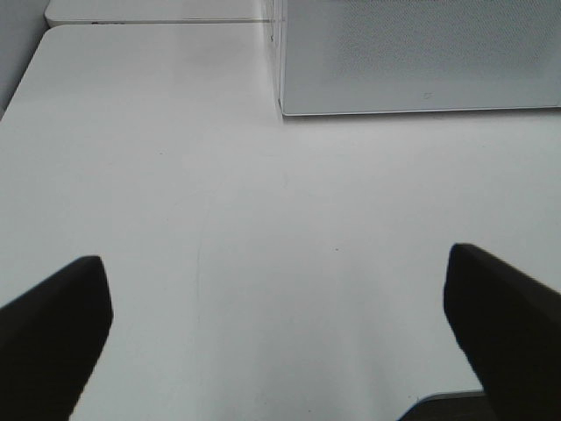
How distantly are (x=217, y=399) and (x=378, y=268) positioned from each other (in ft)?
0.61

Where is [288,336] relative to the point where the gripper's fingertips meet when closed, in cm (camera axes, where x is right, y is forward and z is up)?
(0.9, 25.6, -9.4)

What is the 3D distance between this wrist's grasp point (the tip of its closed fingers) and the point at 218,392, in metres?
0.26

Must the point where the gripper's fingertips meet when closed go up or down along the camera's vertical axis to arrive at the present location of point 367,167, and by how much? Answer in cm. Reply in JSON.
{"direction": "up", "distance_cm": 6.0}

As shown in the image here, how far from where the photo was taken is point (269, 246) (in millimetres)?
437

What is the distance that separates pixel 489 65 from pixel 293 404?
16.81 inches

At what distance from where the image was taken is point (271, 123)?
0.56m

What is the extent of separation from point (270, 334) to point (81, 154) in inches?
12.35

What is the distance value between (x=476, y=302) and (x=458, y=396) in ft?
0.96

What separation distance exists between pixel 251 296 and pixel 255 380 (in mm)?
74

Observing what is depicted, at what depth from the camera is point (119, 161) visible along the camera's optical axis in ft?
1.67

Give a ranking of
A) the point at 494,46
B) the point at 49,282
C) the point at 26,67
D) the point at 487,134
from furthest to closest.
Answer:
the point at 26,67
the point at 487,134
the point at 494,46
the point at 49,282

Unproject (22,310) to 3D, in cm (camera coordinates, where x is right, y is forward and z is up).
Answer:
(-5.1, 8.8, -2.4)

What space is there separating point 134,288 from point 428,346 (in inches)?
10.54

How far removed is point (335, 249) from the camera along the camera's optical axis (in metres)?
0.44

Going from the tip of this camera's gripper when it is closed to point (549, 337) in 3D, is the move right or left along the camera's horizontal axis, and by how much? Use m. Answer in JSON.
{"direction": "right", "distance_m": 0.051}

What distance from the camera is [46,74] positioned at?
617 mm

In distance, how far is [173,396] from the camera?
34.4cm

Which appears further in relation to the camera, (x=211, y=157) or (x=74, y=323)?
(x=211, y=157)

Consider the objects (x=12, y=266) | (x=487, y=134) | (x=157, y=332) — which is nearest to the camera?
(x=157, y=332)

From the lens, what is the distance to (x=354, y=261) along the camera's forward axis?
1.401ft

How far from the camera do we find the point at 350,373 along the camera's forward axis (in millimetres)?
358

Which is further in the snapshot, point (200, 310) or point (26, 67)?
point (26, 67)

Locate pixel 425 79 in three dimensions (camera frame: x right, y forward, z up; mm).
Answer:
(175, 518, 133)

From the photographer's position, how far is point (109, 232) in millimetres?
444

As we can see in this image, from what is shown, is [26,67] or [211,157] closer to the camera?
[211,157]

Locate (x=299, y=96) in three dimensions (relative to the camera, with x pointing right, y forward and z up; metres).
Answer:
(0.025, 0.518, 0.114)
